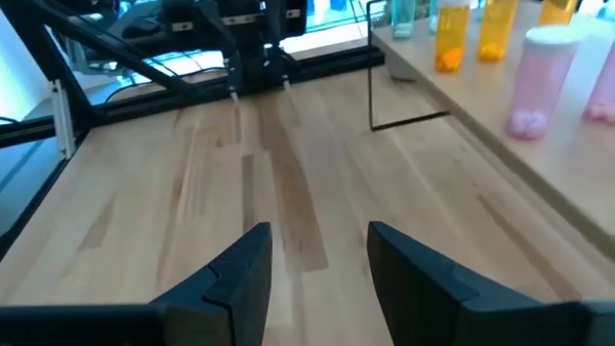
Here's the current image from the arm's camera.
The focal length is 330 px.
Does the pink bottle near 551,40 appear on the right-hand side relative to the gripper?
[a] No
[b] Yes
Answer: [b]
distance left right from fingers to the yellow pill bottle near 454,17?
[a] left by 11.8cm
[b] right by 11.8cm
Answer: [b]
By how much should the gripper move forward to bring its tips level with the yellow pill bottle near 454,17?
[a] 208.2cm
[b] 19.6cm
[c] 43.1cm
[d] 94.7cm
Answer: [b]
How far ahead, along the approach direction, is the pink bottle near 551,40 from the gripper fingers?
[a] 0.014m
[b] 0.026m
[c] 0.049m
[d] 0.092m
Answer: [d]
